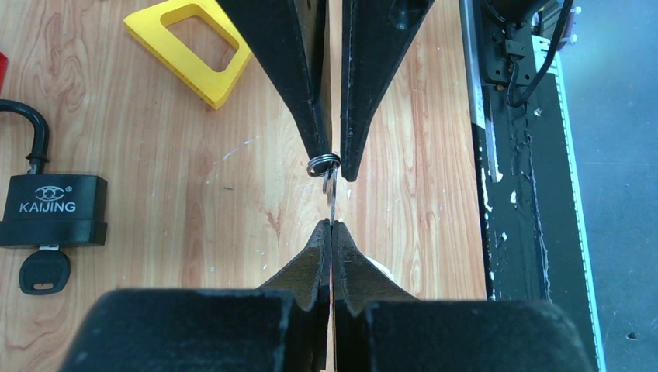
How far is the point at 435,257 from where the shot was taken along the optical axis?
1.034 ft

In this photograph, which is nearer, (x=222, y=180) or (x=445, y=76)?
(x=222, y=180)

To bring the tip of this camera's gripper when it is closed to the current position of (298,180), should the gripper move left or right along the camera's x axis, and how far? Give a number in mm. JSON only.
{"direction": "left", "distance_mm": 30}

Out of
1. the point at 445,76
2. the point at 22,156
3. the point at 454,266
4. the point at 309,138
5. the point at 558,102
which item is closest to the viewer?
the point at 309,138

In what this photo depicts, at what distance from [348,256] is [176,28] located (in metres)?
0.281

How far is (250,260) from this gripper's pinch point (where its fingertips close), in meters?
0.143

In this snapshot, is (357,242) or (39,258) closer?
(39,258)

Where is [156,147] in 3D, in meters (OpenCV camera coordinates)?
(-0.142, -0.033, 0.265)

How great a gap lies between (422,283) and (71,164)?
301mm

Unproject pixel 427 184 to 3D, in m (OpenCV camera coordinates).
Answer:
(0.090, -0.005, 0.327)

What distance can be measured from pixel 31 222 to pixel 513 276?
0.397 m

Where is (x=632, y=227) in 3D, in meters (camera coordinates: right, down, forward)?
(0.347, 0.045, 0.387)

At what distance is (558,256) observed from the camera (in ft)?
1.150

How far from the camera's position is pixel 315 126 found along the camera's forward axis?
11.1cm

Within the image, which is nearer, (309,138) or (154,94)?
(309,138)

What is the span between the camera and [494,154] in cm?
35.6

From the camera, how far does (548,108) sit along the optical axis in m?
0.385

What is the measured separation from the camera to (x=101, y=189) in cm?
23.4

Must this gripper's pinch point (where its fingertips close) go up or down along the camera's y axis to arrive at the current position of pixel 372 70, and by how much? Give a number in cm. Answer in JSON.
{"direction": "up", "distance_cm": 4.9}

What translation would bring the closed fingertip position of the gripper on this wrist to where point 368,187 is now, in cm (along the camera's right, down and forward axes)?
(3.2, -1.9, 15.9)

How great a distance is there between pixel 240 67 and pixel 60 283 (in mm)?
202

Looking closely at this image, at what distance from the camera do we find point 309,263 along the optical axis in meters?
0.096

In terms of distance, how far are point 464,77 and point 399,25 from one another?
0.324 m

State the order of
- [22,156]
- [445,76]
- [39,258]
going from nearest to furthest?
[39,258], [22,156], [445,76]

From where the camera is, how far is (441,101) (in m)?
0.349

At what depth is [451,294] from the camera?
31.3cm

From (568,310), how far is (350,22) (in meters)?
0.391
